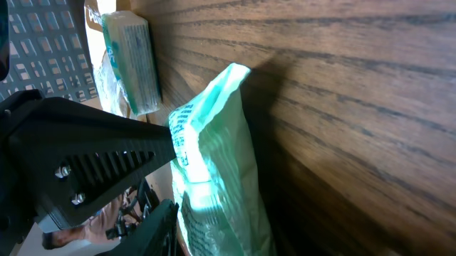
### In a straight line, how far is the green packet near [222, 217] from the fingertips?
2.0 centimeters

